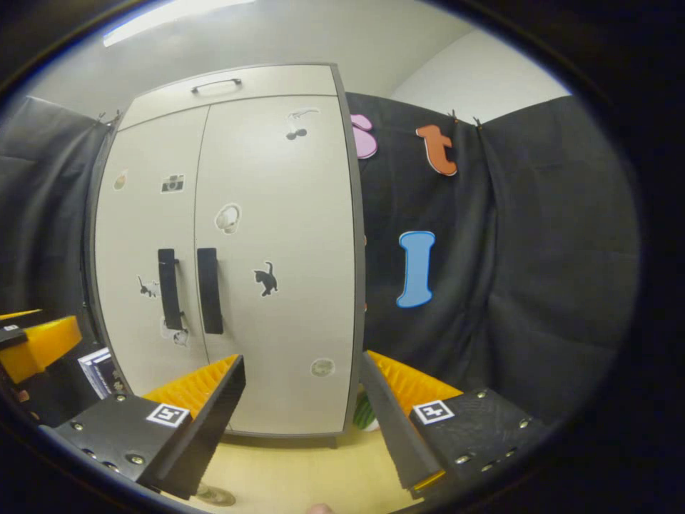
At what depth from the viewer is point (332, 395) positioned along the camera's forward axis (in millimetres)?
356

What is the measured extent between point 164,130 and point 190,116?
0.062 metres

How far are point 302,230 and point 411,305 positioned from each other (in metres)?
0.608

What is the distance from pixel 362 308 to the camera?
35.4 cm

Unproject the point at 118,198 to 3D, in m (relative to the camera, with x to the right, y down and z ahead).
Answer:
(-0.411, -0.134, 0.258)

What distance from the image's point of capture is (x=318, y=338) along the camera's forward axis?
0.344 meters

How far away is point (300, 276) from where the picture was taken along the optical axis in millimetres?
334

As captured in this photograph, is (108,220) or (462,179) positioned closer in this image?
(108,220)

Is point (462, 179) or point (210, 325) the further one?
point (462, 179)

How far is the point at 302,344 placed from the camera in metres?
0.340

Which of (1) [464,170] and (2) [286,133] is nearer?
(2) [286,133]

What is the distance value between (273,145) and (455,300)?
86.2cm

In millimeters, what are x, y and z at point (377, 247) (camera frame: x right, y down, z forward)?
(119, -36, 753)

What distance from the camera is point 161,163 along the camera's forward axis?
27.6 centimetres

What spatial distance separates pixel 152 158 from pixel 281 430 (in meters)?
0.681

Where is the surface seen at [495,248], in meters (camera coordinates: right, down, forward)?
(0.674, -0.044, 0.831)

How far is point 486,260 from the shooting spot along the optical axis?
0.832 m

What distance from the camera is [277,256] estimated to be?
32.6 cm

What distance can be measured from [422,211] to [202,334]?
781 millimetres

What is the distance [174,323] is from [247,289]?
5.35 inches

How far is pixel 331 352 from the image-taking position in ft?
1.147
